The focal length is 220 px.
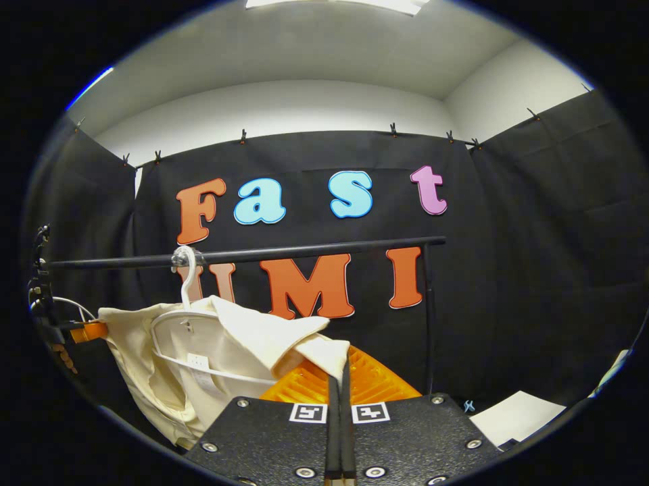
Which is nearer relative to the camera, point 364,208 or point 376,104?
point 364,208

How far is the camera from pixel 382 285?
88.0 centimetres

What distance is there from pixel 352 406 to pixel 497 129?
2070 millimetres

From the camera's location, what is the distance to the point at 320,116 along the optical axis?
46.19 inches

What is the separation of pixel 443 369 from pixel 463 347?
0.556 ft

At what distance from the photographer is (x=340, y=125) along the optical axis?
3.850ft

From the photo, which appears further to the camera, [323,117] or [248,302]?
[323,117]

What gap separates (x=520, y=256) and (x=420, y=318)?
2.110ft

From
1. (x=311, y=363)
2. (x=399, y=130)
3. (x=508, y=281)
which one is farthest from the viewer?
(x=399, y=130)

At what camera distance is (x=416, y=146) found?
3.342 ft

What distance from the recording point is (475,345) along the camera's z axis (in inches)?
32.36

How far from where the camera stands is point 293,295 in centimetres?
86.7

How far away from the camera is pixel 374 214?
927 mm

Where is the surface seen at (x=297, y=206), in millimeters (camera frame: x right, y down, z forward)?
(-121, -179, 930)

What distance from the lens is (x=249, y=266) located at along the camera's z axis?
87.8 centimetres

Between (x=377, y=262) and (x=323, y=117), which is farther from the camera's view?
(x=323, y=117)

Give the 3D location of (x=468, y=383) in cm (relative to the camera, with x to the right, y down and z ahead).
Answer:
(83.1, 93.8, 78.4)

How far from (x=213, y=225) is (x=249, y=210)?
19.4cm

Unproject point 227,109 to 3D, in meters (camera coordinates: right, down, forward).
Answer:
(-0.651, -0.992, 1.046)

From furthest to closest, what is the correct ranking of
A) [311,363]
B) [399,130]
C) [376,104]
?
[376,104] > [399,130] > [311,363]

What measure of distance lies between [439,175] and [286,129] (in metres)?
0.886

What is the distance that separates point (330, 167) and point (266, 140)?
1.281 feet

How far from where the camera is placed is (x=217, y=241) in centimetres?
89.2
